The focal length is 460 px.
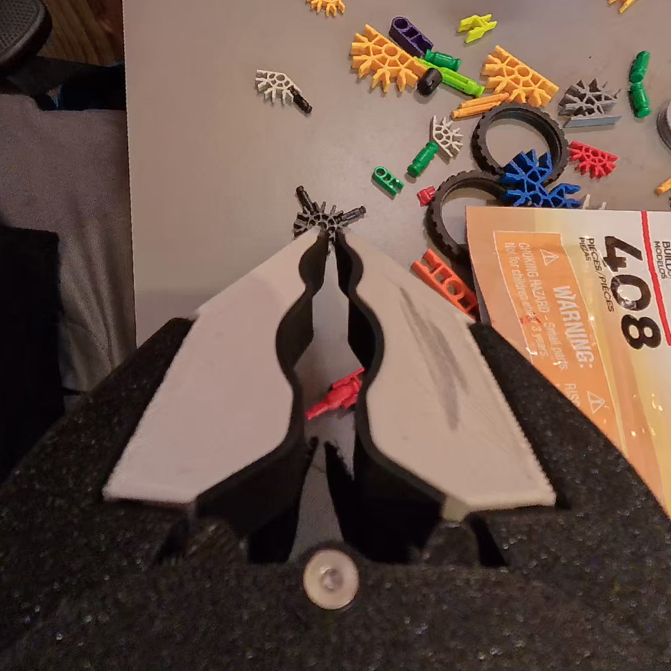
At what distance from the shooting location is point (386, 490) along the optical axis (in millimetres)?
75

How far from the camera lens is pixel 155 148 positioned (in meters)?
0.189

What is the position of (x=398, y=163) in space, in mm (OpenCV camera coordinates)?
(28, -79, 201)

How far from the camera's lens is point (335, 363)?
18.0 centimetres

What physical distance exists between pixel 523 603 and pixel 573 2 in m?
0.300

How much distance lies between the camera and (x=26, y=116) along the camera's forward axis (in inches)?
11.69

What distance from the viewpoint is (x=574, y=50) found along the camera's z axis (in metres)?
0.227

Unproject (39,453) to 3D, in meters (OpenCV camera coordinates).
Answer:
(-0.045, 0.017, 0.072)

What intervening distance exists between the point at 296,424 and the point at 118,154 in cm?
29.5

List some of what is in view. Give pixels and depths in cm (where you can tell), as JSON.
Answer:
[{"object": "printed plastic bag", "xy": [649, 329], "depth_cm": 19.0}, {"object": "black star connector", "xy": [323, 217]}]

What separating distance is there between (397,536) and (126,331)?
0.188 meters

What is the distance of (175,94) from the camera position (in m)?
0.196

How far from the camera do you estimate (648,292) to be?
194 millimetres

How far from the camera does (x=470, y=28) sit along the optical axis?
0.222m
